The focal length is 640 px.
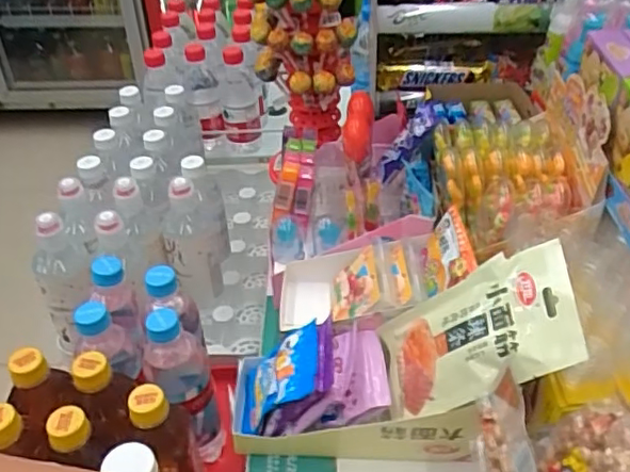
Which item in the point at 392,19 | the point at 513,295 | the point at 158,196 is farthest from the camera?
the point at 158,196

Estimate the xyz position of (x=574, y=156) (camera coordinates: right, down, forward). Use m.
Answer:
(0.242, -0.075, 0.595)

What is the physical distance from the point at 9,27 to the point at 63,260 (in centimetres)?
207.4

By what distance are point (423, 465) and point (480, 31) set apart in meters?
0.485

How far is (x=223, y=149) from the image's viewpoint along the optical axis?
1.070 m

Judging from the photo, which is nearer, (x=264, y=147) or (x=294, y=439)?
(x=294, y=439)

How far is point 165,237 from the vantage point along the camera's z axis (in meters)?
0.776

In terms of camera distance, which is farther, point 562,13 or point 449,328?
point 562,13

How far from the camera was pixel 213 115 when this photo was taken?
1022 millimetres

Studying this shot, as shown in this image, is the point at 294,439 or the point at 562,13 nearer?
the point at 294,439

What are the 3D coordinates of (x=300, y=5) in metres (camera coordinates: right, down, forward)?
(-0.016, -0.253, 0.698)

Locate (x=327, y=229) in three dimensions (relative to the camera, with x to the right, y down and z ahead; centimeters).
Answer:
(1.3, -0.7, 67.0)

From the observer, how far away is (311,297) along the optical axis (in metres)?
0.669

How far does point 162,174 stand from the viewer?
85.6 cm

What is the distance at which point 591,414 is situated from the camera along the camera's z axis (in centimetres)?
42.0

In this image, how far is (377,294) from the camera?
1.901 feet

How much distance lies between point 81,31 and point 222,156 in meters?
1.423

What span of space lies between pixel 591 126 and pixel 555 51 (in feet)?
0.527

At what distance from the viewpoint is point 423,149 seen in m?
0.679

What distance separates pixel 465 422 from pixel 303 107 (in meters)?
0.449

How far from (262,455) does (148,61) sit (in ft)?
2.147

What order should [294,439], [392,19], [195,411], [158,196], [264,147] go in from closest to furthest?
[294,439], [195,411], [392,19], [158,196], [264,147]

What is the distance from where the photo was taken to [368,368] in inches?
21.68
